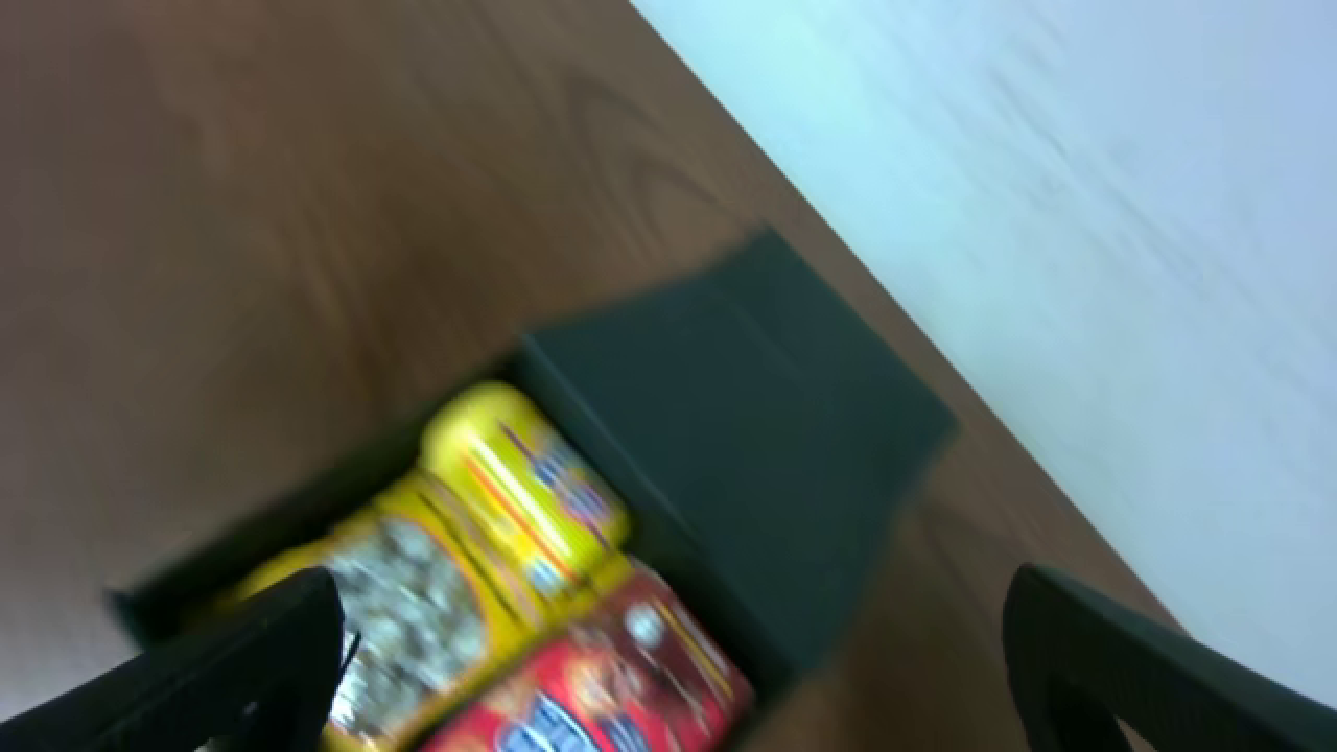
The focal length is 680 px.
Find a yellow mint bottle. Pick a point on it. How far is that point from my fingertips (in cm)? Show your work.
Where the fingertips would meet: at (660, 622), depth ~ 9.5 cm
Yellow mint bottle: at (550, 512), depth ~ 29.7 cm
Ahead = object depth - fingertip depth = 29.7 - 9.5 = 20.2 cm
Right of the fingertips ~ -4.9 cm
Down from the fingertips ~ 2.6 cm
Total distance = sqrt(ahead**2 + right**2 + down**2) = sqrt(20.2**2 + (-4.9)**2 + 2.6**2) = 20.9 cm
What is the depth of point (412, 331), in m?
0.390
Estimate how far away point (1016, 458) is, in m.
0.475
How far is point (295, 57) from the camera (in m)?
0.449
